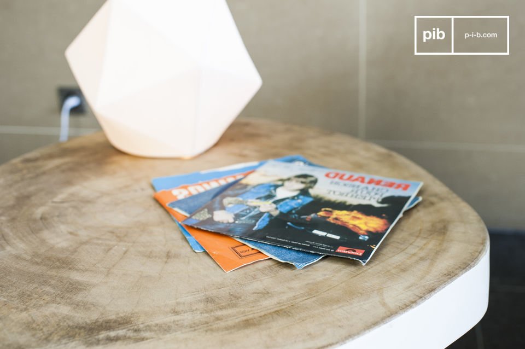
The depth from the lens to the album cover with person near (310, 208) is 0.83 metres.
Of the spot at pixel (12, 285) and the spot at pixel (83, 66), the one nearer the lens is the spot at pixel (12, 285).
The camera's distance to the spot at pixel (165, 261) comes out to 0.75 metres.
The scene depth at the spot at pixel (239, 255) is 0.76 metres.
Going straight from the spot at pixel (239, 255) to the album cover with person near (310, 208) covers 0.11 metres.
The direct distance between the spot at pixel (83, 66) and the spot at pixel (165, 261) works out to 0.36 metres.
